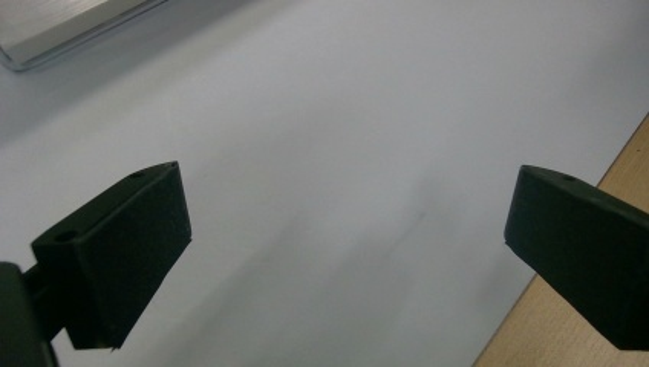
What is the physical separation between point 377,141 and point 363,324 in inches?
3.20

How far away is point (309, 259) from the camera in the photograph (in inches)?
5.09

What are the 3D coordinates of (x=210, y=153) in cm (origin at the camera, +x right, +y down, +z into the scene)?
(-5.3, -1.4, 15.4)

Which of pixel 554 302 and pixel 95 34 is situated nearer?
pixel 554 302

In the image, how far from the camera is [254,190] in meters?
0.144

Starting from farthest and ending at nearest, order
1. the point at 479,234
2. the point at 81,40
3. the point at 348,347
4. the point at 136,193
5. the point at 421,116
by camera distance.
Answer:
1. the point at 81,40
2. the point at 421,116
3. the point at 479,234
4. the point at 348,347
5. the point at 136,193

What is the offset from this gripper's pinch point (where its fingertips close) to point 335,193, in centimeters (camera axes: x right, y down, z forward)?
(-0.5, 0.2, 3.2)

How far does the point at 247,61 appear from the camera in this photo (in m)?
0.184

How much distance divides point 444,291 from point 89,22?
227mm

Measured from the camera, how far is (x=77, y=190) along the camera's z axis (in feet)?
0.475

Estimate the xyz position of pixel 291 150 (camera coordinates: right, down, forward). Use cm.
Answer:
(-1.5, -1.5, 15.4)

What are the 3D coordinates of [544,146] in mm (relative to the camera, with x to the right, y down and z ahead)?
(104, -18, 156)

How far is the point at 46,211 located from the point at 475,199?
18.2cm

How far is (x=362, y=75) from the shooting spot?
0.585 ft

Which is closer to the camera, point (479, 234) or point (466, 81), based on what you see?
point (479, 234)

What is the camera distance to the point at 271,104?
168 millimetres

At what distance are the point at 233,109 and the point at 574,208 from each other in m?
0.146

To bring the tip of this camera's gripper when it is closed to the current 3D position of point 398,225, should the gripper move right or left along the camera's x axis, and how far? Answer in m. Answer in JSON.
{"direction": "right", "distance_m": 0.020}

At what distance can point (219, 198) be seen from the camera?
0.142 metres

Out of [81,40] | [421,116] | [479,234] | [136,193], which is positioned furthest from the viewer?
[81,40]

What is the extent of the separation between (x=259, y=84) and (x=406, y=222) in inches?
4.08

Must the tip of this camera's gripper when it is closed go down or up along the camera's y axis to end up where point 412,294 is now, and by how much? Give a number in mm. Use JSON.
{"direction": "down", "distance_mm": 39}

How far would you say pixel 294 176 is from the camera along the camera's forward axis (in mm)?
148

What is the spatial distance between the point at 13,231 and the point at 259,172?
10.3 cm

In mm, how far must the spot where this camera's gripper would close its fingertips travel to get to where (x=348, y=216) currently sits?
29

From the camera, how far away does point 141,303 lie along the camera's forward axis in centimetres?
7.2

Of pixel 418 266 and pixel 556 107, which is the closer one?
pixel 418 266
